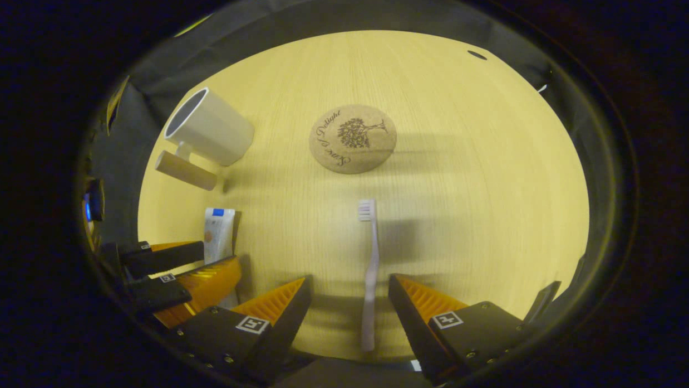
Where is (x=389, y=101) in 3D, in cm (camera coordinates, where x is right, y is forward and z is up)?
(5.6, 19.0, 13.0)

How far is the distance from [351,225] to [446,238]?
9.1 cm

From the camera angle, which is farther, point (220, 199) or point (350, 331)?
point (220, 199)

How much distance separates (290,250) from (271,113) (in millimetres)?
208

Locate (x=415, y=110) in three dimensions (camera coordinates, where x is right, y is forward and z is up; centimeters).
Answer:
(8.4, 18.1, 11.5)

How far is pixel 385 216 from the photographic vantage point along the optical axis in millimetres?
158

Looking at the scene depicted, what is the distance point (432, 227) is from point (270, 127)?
231 mm

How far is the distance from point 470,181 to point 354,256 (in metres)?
0.143

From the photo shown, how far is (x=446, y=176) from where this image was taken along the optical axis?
156 millimetres

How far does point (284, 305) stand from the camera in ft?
0.304

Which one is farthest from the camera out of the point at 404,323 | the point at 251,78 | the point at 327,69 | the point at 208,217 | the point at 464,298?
the point at 251,78

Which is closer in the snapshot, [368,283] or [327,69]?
[368,283]

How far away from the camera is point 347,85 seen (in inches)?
8.25

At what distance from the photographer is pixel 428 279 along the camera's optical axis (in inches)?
5.32

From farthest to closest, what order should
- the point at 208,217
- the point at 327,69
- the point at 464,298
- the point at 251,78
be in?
the point at 251,78 → the point at 327,69 → the point at 208,217 → the point at 464,298

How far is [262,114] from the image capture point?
0.221 meters

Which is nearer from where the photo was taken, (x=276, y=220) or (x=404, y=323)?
(x=404, y=323)

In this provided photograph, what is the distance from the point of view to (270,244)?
0.169 m

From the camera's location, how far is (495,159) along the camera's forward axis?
148 mm

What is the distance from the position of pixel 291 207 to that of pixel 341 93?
0.588 ft

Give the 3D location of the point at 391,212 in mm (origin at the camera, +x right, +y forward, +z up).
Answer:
(43, 158, -18)

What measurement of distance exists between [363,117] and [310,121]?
6.5 cm

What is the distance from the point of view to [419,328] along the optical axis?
64 millimetres
